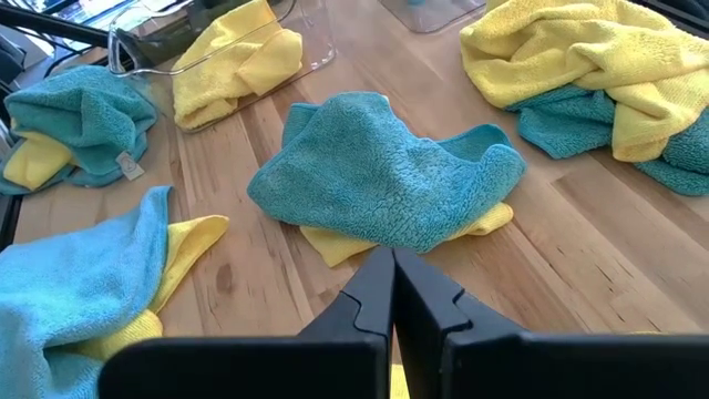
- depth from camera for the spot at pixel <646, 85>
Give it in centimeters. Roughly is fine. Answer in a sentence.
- Seen from the camera, the spot at pixel <646, 85> lies at a depth of 28 centimeters.
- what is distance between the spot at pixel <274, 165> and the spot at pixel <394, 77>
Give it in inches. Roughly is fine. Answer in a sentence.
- Measured point to point, the spot at pixel <274, 165> and the spot at pixel <394, 77> are 7 inches apart.
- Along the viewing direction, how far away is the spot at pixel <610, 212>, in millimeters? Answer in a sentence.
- The spot at pixel <610, 212> lies at roughly 273 millimeters from the camera.
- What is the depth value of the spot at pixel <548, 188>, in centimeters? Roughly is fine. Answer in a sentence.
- The camera is separated from the spot at pixel <548, 188> by 30 centimeters.
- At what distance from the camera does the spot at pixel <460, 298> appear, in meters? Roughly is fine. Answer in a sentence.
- The spot at pixel <460, 298> appears at a camera distance of 0.07 meters.
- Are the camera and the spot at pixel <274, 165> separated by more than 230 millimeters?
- yes
